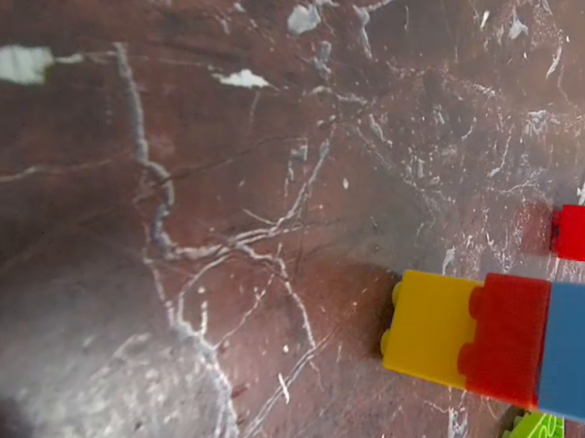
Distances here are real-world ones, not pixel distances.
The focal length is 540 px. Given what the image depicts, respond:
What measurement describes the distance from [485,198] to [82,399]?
0.19m

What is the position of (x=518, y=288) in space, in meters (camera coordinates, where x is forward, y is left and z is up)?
(0.143, -0.063, -0.018)

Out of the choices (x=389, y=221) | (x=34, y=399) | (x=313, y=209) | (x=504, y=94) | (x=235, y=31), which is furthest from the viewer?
(x=504, y=94)

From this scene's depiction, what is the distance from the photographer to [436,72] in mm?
205

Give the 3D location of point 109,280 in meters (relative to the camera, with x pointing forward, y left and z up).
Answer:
(0.121, 0.035, -0.011)

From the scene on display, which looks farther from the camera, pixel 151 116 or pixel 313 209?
pixel 313 209

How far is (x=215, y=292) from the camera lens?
0.456ft

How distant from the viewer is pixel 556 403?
0.13 m

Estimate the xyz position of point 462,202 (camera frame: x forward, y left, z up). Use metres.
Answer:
(0.228, -0.075, 0.007)

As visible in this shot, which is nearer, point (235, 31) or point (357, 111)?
point (235, 31)

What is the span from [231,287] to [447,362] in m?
0.07

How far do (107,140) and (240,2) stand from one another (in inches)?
1.83

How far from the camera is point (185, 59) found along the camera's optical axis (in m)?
0.13

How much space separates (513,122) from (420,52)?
9.5 centimetres

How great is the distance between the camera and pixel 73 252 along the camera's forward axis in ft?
0.38

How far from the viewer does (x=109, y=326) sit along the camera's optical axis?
0.12 m

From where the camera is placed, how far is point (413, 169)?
0.20 m

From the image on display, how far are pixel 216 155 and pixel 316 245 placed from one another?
4.3 cm

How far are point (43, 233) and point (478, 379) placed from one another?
10.9 cm

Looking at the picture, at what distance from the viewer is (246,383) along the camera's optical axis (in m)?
0.15

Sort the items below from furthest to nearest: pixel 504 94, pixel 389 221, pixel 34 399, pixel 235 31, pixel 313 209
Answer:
pixel 504 94, pixel 389 221, pixel 313 209, pixel 235 31, pixel 34 399

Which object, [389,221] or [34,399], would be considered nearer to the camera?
[34,399]

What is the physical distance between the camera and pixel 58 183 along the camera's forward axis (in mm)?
112
